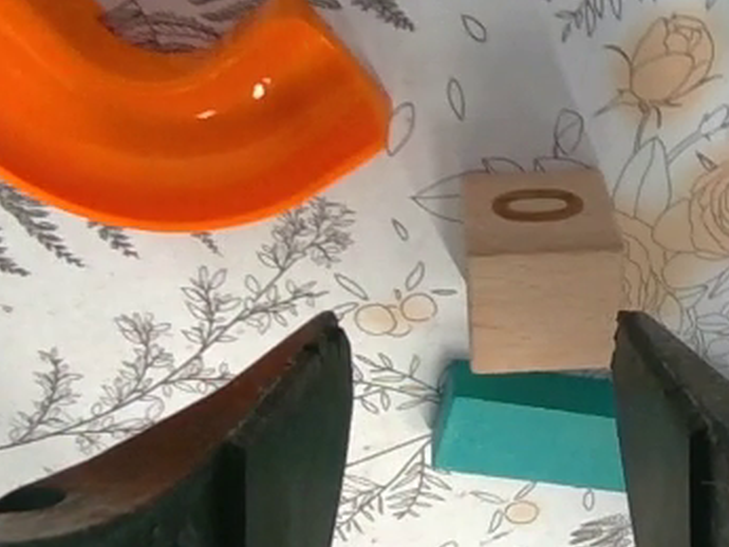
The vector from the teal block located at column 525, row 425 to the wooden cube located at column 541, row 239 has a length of 0.06m.
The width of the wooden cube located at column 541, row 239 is 0.03m.
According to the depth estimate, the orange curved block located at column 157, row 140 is 0.17m from the camera.
